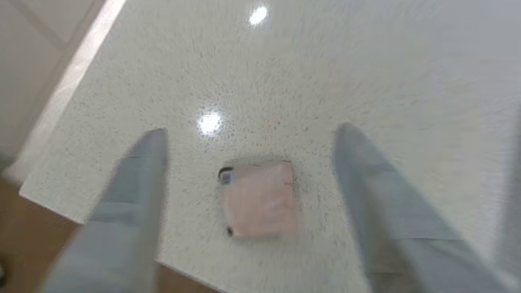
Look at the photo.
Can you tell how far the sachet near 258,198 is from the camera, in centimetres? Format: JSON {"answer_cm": 41.5}
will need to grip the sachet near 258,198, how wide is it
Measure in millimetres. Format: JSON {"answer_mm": 77}
